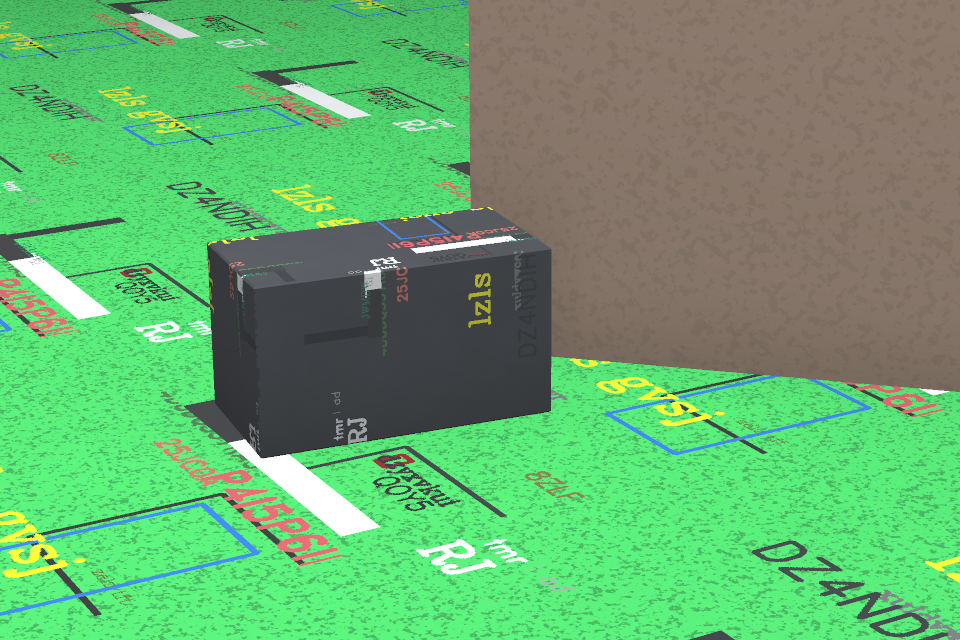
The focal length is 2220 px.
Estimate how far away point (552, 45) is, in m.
0.938
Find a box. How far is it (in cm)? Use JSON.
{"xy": [379, 329], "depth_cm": 87.9}
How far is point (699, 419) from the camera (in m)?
0.913
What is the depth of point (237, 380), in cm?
89.3
